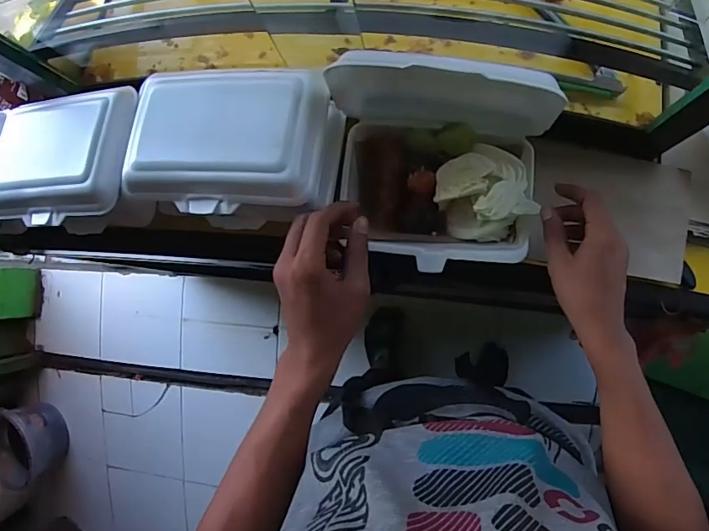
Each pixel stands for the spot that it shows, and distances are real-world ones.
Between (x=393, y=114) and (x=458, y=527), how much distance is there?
0.372m

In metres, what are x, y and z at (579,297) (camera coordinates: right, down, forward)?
(0.184, 0.023, 0.397)

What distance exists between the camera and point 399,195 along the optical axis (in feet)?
1.608

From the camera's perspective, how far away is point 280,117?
40.8 cm

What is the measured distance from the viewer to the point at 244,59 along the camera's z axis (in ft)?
1.737

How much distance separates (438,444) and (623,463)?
15.8cm

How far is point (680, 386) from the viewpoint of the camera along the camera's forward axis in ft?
3.137

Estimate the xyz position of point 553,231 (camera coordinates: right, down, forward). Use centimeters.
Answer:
(17.1, -3.3, 42.8)

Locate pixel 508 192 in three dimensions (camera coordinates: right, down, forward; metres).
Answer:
(0.138, -0.070, 0.456)

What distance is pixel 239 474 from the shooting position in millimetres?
385

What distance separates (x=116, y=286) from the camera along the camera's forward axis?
4.679 feet

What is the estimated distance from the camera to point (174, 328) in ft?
4.603

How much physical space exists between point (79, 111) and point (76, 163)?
54 millimetres

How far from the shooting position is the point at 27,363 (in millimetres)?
1420

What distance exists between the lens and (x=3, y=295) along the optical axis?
1223 millimetres

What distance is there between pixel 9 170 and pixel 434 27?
420mm
